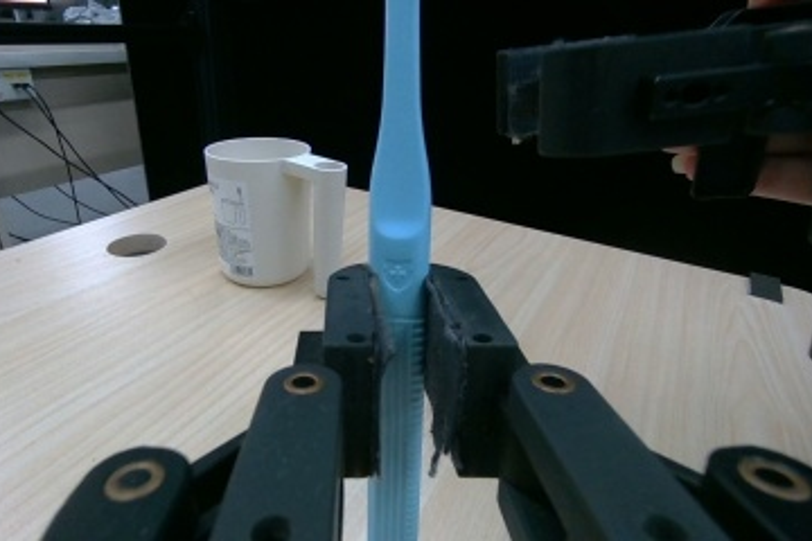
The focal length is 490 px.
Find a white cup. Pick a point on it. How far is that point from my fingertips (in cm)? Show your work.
Where the fingertips would meet: pixel (400, 303), depth ~ 11.4 cm
White cup: pixel (267, 172), depth ~ 32.3 cm
Forward = object depth - fingertip depth = 32.3 - 11.4 = 20.9 cm
Right of the fingertips ~ -7.0 cm
Down from the fingertips ~ -7.2 cm
Total distance = sqrt(forward**2 + right**2 + down**2) = sqrt(20.9**2 + (-7.0)**2 + (-7.2)**2) = 23.2 cm
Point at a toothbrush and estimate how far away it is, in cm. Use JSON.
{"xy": [400, 224], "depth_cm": 8.6}
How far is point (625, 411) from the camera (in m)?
0.266
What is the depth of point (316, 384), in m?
0.068
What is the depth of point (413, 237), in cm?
8.8
